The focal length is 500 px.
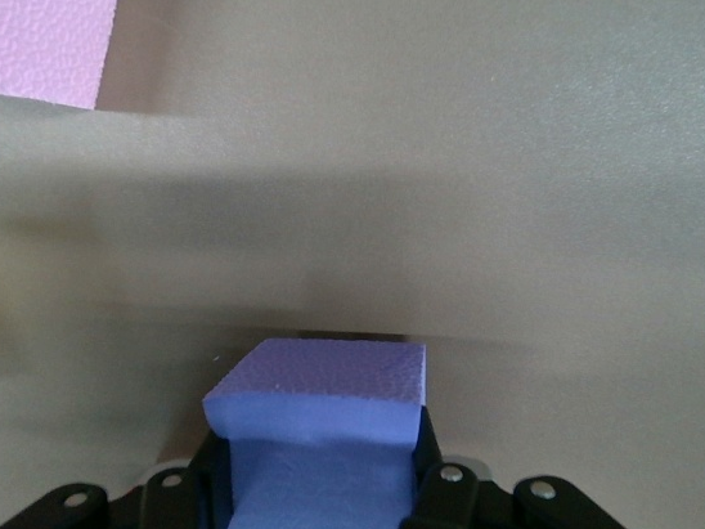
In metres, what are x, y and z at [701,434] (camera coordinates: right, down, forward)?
(0.130, 0.063, 0.185)

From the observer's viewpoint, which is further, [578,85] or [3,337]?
[3,337]

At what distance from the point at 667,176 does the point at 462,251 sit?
0.244 ft

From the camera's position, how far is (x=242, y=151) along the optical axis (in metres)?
0.196

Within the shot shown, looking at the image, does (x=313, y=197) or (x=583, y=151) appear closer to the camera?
(x=583, y=151)

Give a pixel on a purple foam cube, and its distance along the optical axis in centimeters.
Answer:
(318,382), 13.8 centimeters

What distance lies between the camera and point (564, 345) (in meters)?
0.187

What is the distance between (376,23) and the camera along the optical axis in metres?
0.177

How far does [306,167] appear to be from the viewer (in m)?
0.192

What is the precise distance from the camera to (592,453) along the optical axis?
0.194 meters

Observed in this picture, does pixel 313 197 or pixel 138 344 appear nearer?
pixel 313 197

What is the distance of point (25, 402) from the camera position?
0.243 meters

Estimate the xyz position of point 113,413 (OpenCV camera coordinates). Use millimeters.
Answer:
(-111, 69, 233)

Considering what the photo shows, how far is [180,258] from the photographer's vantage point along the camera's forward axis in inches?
8.26

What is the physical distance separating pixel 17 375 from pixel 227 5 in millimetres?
197

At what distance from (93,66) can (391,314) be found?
0.154 meters

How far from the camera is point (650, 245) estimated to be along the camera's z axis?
175 millimetres

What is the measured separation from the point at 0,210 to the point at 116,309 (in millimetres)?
70
